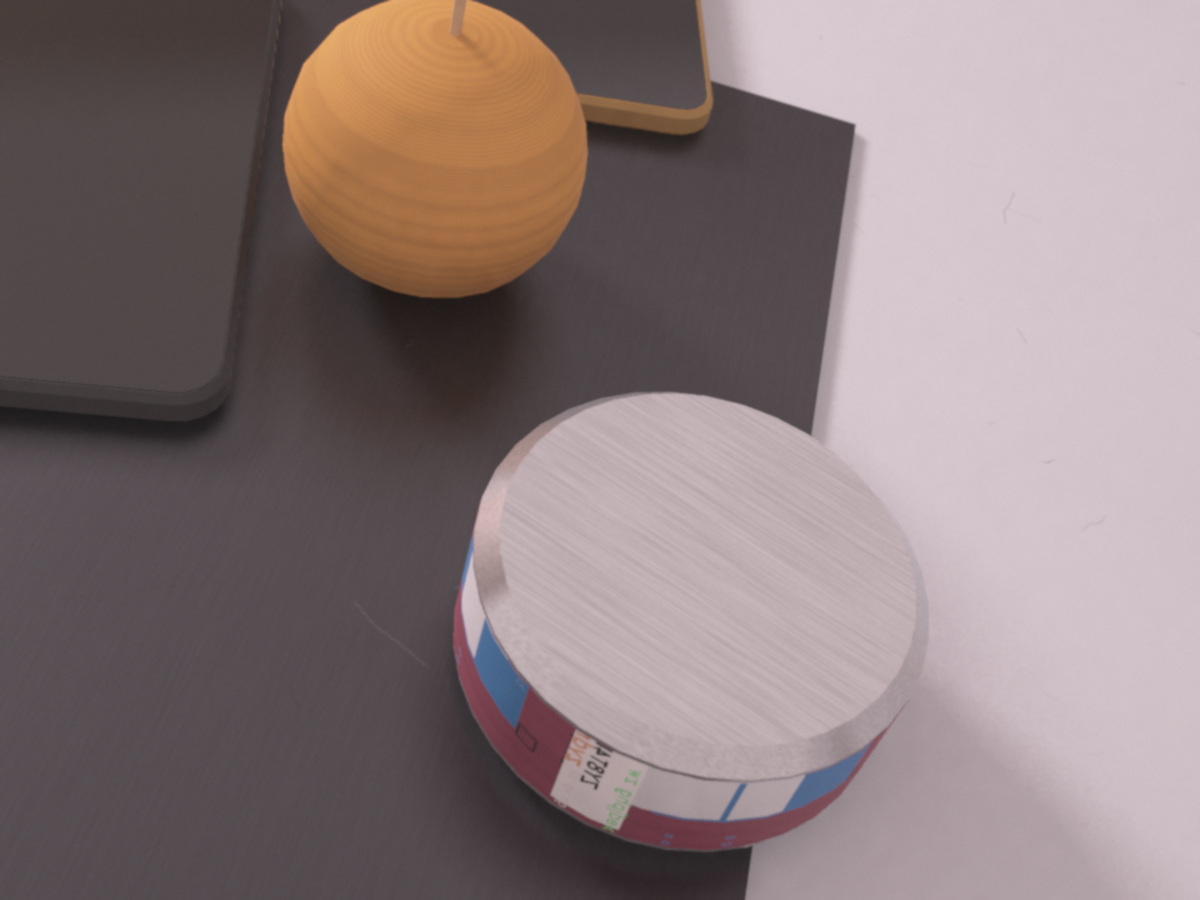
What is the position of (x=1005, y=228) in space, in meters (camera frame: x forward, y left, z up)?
(0.412, -0.111, 0.061)

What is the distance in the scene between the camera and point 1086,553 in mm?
340

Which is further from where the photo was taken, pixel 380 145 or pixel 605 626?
pixel 380 145

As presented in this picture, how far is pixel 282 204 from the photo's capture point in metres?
0.356

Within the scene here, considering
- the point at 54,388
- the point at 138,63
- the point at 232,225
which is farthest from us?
the point at 138,63

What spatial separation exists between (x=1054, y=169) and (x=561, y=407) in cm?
18.8

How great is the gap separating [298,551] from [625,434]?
0.225 feet

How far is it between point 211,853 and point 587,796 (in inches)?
2.51

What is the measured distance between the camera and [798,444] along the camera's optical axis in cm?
29.1

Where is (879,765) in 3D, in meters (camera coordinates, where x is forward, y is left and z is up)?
(0.293, -0.054, -0.062)

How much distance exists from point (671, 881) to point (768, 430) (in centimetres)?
8.7

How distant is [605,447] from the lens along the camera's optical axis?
28.0cm

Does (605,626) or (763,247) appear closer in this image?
(605,626)

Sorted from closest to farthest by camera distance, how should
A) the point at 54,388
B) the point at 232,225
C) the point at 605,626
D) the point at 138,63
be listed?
the point at 605,626 → the point at 54,388 → the point at 232,225 → the point at 138,63

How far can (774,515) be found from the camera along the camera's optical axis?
0.913 ft

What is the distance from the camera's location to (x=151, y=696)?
0.877 feet

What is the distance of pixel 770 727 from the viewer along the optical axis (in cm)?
24.8

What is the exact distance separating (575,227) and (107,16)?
0.420ft

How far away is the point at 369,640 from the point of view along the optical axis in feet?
0.932

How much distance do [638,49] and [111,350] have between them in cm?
17.7

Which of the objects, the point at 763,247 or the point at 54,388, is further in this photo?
the point at 763,247

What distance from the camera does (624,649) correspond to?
0.828 feet

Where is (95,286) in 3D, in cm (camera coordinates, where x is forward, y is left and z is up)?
(31.6, 10.6, 3.4)
